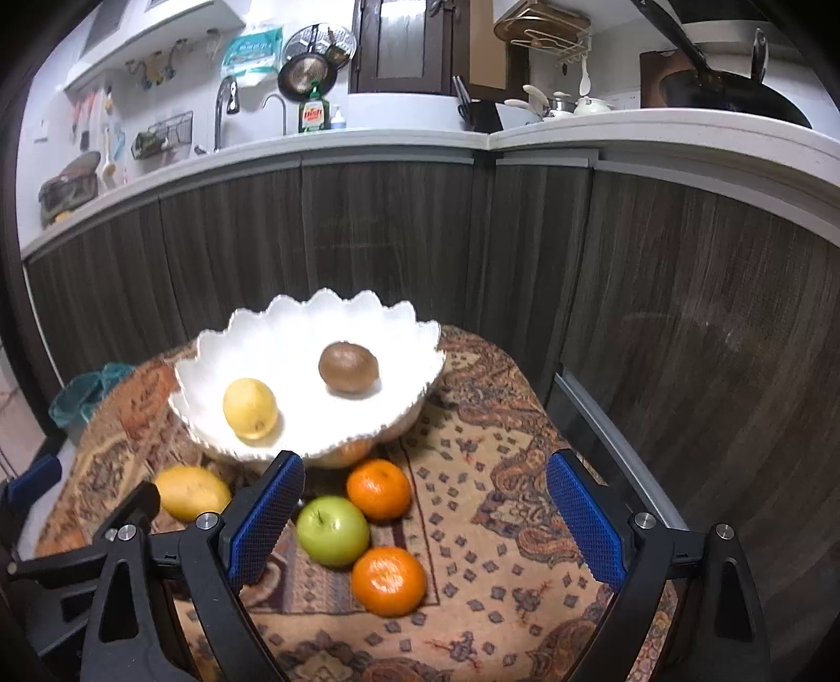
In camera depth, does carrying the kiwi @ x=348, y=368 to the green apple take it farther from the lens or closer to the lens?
Closer.
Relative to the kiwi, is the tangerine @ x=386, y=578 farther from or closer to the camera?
Closer.
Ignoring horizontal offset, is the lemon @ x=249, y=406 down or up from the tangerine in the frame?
Up.
